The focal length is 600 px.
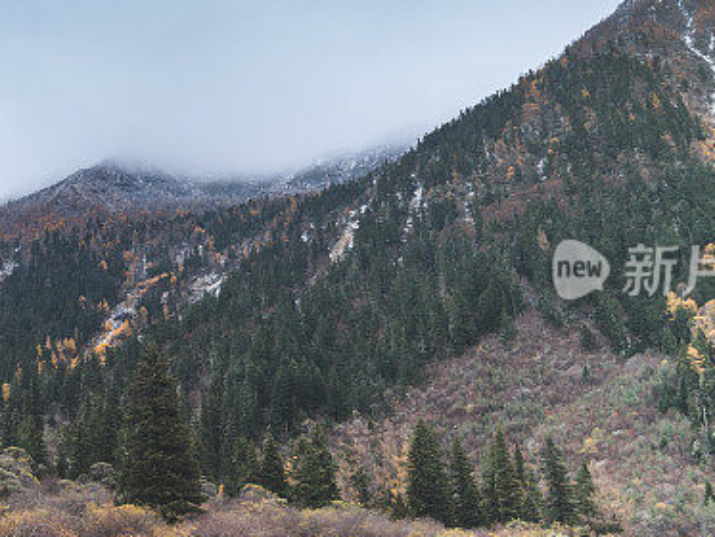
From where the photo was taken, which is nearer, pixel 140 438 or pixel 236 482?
pixel 140 438

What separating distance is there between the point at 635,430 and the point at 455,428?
758 inches

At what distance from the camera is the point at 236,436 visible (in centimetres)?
7219

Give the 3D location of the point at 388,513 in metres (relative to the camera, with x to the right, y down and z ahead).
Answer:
(1.62, 21.12, 53.41)

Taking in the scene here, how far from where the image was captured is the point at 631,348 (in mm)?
88275

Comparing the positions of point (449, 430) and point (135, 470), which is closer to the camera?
point (135, 470)

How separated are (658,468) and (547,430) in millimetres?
12783

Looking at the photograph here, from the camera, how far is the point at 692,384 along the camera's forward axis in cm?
7372

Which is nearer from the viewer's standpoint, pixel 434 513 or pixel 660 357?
pixel 434 513

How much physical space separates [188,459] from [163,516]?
3.69 metres

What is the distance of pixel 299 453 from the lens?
56.6 metres

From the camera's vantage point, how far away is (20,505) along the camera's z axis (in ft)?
88.9

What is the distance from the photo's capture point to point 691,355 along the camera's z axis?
78.4 m

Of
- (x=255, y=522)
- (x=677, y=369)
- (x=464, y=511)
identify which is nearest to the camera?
(x=255, y=522)

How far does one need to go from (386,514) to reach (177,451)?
22.6 metres

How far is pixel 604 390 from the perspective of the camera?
82337 mm

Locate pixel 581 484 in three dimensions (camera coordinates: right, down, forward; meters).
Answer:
(16.56, 17.43, 53.88)

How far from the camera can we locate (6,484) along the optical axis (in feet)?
83.7

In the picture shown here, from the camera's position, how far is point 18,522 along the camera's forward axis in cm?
2136

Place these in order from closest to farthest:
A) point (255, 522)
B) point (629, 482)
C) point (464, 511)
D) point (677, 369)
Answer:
point (255, 522) < point (464, 511) < point (629, 482) < point (677, 369)

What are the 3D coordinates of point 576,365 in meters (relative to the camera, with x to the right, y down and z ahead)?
(26.66, 13.03, 89.03)

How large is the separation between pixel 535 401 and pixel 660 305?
70.4 feet

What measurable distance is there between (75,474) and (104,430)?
6845mm
